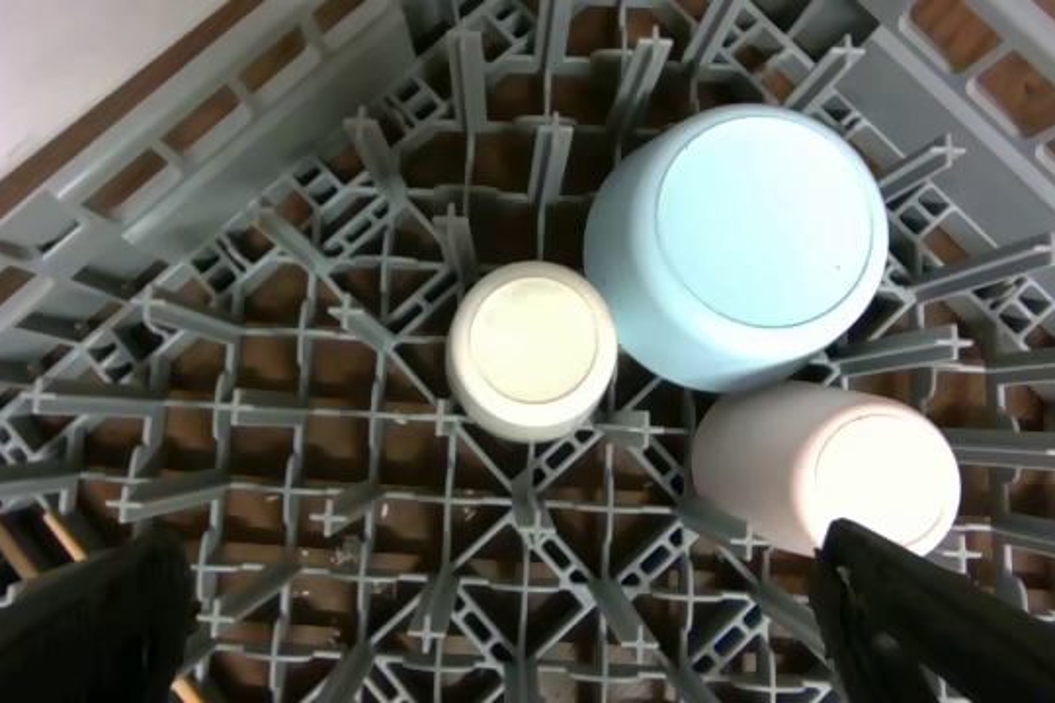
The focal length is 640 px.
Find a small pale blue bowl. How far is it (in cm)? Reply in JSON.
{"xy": [737, 217], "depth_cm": 23.2}
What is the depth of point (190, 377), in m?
0.325
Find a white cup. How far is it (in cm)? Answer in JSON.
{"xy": [815, 455], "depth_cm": 22.0}
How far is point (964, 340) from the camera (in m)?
0.311
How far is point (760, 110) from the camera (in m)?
0.235
